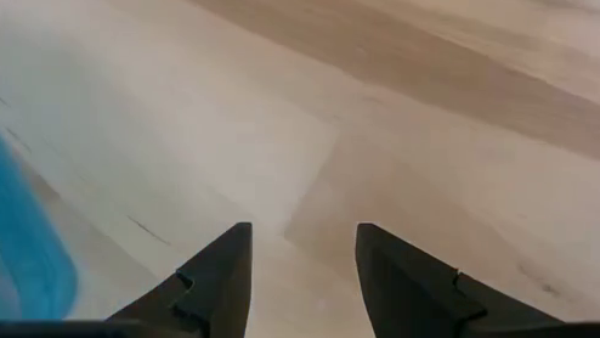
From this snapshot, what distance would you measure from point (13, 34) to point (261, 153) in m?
0.17

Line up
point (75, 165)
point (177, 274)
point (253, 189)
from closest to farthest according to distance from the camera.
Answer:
point (177, 274), point (253, 189), point (75, 165)

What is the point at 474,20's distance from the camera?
0.15 metres

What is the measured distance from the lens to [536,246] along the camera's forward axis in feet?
0.45

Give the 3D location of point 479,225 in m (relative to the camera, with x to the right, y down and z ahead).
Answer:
(0.063, 0.020, 0.143)

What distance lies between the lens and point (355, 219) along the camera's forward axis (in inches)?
6.05

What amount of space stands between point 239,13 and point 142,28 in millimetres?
51

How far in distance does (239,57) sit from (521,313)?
14.4 centimetres

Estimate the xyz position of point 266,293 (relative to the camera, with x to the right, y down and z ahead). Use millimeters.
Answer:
(-14, 50, 159)

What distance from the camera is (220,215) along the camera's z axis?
16.8 centimetres

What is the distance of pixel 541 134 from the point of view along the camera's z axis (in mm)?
142

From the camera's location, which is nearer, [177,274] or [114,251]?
[177,274]

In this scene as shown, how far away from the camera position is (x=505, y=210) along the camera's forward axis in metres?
0.14

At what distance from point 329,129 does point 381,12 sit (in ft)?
0.17

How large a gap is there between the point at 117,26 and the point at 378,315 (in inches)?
7.13

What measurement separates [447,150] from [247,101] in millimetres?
82

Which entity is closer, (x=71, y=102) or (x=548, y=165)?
(x=548, y=165)

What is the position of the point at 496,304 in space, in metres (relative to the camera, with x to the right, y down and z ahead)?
(0.032, 0.022, 0.066)

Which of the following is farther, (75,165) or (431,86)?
(75,165)

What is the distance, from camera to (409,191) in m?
0.15

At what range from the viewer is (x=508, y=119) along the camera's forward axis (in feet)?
0.47

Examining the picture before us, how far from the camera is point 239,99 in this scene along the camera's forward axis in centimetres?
17.1

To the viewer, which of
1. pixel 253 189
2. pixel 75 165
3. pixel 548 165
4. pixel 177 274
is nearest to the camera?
pixel 177 274
